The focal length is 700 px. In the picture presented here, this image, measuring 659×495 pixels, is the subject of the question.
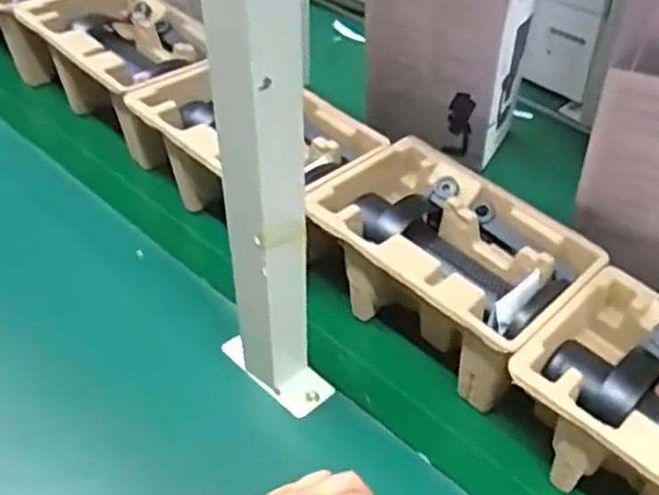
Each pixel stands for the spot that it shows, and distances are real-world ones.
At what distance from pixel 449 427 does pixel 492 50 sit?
39.5 cm

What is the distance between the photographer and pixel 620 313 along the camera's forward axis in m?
0.532

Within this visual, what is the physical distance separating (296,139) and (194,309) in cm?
30.2

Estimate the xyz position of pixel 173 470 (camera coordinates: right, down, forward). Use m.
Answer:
(-0.151, 0.219, 0.706)

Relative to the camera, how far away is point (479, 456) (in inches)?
21.47

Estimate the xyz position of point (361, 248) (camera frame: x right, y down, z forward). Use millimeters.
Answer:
(27, 1, 558)

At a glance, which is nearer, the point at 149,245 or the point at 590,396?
the point at 590,396

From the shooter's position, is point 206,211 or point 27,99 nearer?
point 206,211

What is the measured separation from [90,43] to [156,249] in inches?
9.73

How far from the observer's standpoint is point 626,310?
526 mm

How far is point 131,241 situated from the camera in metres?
0.710

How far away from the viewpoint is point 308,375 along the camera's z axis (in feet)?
1.898

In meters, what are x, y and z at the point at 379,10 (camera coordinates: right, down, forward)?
(0.054, -0.246, 0.732)

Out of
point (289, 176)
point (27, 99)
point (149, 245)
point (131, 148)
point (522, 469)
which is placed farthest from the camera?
point (27, 99)

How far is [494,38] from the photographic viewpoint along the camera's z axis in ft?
2.339

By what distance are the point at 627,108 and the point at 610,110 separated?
0.013 m

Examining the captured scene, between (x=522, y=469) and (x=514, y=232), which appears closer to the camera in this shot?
(x=522, y=469)

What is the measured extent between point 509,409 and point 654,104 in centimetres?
27.4

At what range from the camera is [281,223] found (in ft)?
1.542

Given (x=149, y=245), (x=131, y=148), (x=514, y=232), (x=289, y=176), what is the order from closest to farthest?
(x=289, y=176) < (x=514, y=232) < (x=149, y=245) < (x=131, y=148)

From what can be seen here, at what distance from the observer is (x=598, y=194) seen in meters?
0.595

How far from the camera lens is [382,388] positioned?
0.582 m

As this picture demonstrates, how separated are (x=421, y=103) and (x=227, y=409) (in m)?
0.386
